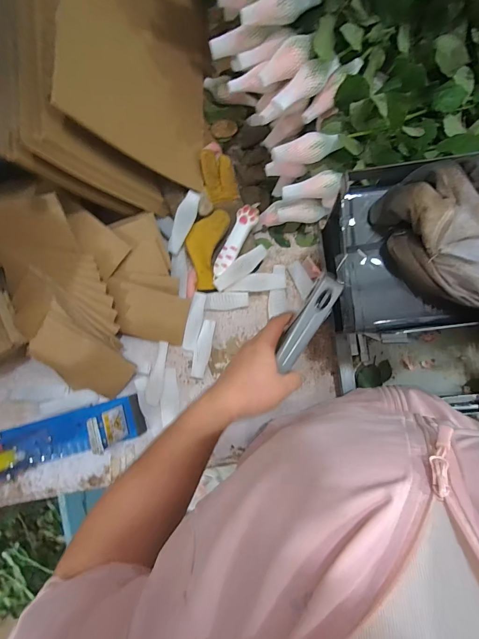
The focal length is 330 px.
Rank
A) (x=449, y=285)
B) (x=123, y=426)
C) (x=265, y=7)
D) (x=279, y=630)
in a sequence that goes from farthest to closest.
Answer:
(x=123, y=426) > (x=265, y=7) > (x=449, y=285) > (x=279, y=630)

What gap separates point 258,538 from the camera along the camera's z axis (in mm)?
172

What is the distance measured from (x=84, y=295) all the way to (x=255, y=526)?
1.213ft

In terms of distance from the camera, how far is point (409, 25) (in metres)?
0.366

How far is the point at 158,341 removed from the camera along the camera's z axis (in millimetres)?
495

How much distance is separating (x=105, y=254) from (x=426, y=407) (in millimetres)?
439

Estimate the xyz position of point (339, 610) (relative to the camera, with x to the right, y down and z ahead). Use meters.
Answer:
(0.043, 0.124, 0.141)

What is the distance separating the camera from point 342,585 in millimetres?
147

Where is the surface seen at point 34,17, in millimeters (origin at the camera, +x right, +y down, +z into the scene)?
(-210, -310, 339)

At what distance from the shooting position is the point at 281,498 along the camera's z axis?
0.187m

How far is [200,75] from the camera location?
50.2 cm

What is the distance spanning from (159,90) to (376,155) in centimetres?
30.0

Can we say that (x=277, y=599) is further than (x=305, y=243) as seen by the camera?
No

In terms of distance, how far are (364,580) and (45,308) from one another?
0.452 metres

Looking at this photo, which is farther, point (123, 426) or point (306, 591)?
point (123, 426)

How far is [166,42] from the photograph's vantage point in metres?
0.466

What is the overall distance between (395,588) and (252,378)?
21.4 centimetres

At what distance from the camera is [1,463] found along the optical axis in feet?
1.289

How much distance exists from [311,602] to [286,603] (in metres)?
0.011

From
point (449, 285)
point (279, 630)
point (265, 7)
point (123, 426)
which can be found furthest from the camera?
point (123, 426)

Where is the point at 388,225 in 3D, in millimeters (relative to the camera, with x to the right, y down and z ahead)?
(141, -89, 312)

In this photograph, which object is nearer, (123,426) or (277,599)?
(277,599)

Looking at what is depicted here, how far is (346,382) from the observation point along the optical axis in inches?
17.96
